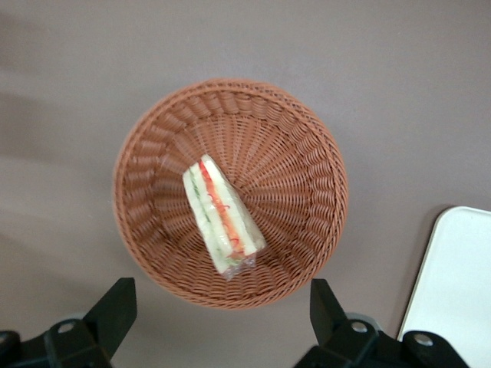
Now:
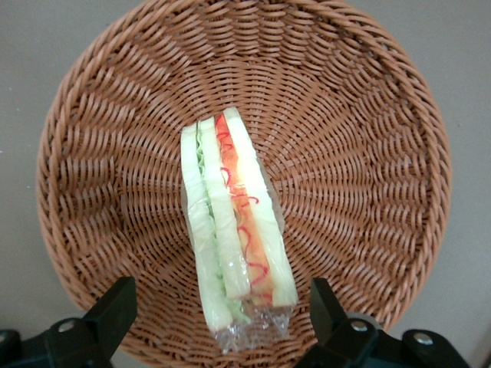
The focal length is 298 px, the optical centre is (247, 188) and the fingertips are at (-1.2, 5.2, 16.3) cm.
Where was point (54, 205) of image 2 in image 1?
[125, 219]
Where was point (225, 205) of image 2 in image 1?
[214, 214]
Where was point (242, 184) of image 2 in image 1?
[219, 200]
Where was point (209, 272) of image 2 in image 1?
[213, 248]
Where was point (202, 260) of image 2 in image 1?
[208, 244]
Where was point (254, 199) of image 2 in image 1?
[227, 206]
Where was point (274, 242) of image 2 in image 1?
[240, 226]
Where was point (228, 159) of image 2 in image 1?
[210, 188]
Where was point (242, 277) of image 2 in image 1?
[228, 247]
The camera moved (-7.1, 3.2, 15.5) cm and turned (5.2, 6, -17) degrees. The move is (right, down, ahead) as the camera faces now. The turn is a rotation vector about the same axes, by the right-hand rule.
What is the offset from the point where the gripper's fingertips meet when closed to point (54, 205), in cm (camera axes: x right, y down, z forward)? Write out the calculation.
Match in image 1: (125, 219)
Lens distortion: small
Without the rotation = (125, 219) rotated by (-5.2, -6, 17) degrees = (78, 204)
Disparity in x = 78 - 54 = 24 px
Pixels from centre = 78 - 247 = -169 px
Depth = (focal length · move right - pixels from centre · move ahead) / disparity = (298 · (-7.1) - (-169) · 15.5) / 24 = (-2115.8 - (-2619.5)) / 24 = 503.7 / 24 = 21.0 cm
Right of the camera = (x - centre x) · depth / focal length = (54 - 247) · 21.0 / 298 = -13.6 cm
Down from the camera = (y - centre y) · depth / focal length = (205 - 188) · 21.0 / 298 = 1.2 cm
Offset = (right, down, depth) - fingertips = (-13.6, 1.2, 21.0) - (-1.2, 5.2, 16.3) = (-12.4, -4.0, 4.7) cm
Would closing now pinch that exact spot? no
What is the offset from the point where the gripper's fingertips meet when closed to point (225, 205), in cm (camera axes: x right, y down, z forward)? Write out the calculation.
Match in image 1: (214, 214)
Lens distortion: small
Without the rotation = (214, 214) rotated by (-5.2, -6, 17) degrees = (171, 226)
Disparity in x = 171 - 225 = -54 px
Pixels from centre = 171 - 247 = -76 px
Depth = (focal length · move right - pixels from centre · move ahead) / disparity = (298 · (-7.1) - (-76) · 15.5) / (-54) = (-2115.8 - (-1178)) / (-54) = -937.8 / (-54) = 17.4 cm
Right of the camera = (x - centre x) · depth / focal length = (225 - 247) · 17.4 / 298 = -1.3 cm
Down from the camera = (y - centre y) · depth / focal length = (205 - 188) · 17.4 / 298 = 1.0 cm
Offset = (right, down, depth) - fingertips = (-1.3, 1.0, 17.4) - (-1.2, 5.2, 16.3) = (-0.1, -4.2, 1.1) cm
Would closing now pinch that exact spot? no
